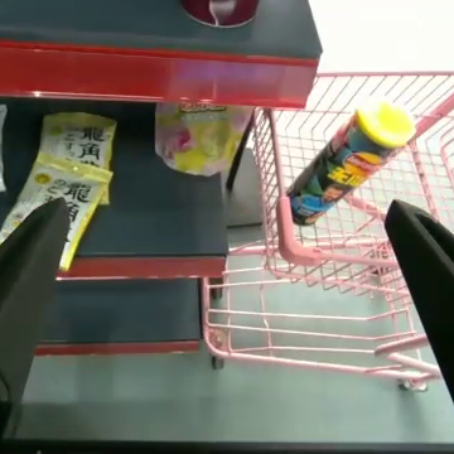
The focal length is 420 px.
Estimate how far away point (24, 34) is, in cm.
29.8
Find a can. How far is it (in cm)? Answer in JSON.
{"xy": [376, 133], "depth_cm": 46.1}
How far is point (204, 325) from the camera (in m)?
1.029
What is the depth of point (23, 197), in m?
0.677
